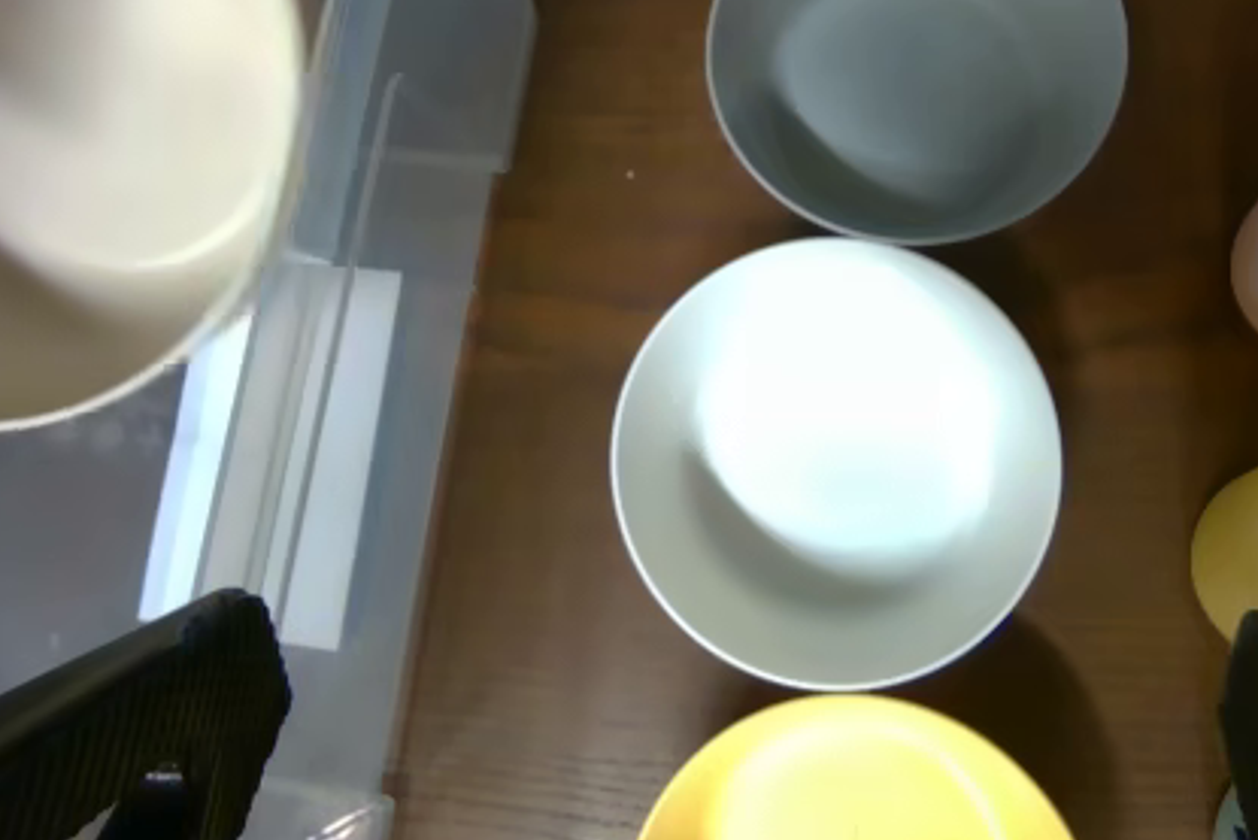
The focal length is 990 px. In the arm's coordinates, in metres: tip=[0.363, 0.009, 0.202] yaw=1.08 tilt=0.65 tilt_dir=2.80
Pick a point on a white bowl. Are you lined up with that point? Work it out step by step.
White bowl: pixel (838, 438)
Going straight down, the gripper lands at: (818, 587)
Offset right in the picture ≈ 0.006 m
Offset up in the picture ≈ 0.044 m
Picture right, in the arm's axes = (cos(yaw), sin(yaw)) = (cos(1.08), sin(1.08)) = (0.471, 0.882)
Picture up, in the arm's axes = (-sin(yaw), cos(yaw)) = (-0.882, 0.471)
Move = offset right × picture right + offset up × picture up = 0.006 × (0.471, 0.882) + 0.044 × (-0.882, 0.471) = (-0.036, 0.026) m
Goal = tip + move = (0.363, 0.009) + (-0.036, 0.026) = (0.327, 0.035) m
Distance to move = √((-0.036)² + 0.026²) = 0.044 m
Lined up (within 0.02 m)? 0.044 ≥ 0.02, so no
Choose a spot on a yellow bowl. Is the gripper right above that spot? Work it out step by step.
Yellow bowl: pixel (850, 783)
Going straight down, the gripper lands at: (818, 587)
Offset right in the picture ≈ 0.009 m
Offset up in the picture ≈ -0.057 m
Picture right, in the arm's axes = (cos(yaw), sin(yaw)) = (cos(1.08), sin(1.08)) = (0.471, 0.882)
Picture up, in the arm's axes = (-sin(yaw), cos(yaw)) = (-0.882, 0.471)
Move = offset right × picture right + offset up × picture up = 0.009 × (0.471, 0.882) + (-0.057) × (-0.882, 0.471) = (0.055, -0.019) m
Goal = tip + move = (0.363, 0.009) + (0.055, -0.019) = (0.418, -0.010) m
Distance to move = √(0.055² + (-0.019)²) = 0.058 m
Lined up (within 0.02 m)? 0.058 ≥ 0.02, so no
